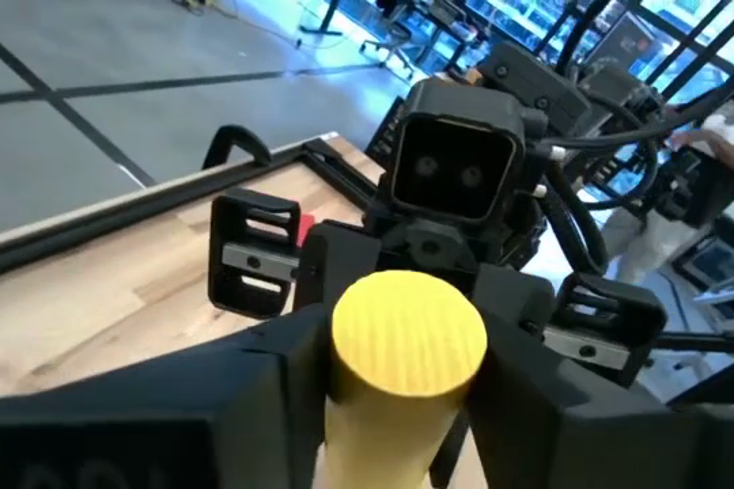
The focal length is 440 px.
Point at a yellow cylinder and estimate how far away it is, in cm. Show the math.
Pixel: (409, 334)
Endpoints: (333, 377), (466, 386)
Apparent size = √((466 − 333)² + (386 − 377)²) = 133 px
Real size ≈ 2.5 cm
Distance = focal length × real size / apparent size = 440 × 2.5 / 133 = 8.3 cm
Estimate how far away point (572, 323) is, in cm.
18.8
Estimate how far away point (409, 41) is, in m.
4.549
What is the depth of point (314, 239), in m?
0.171
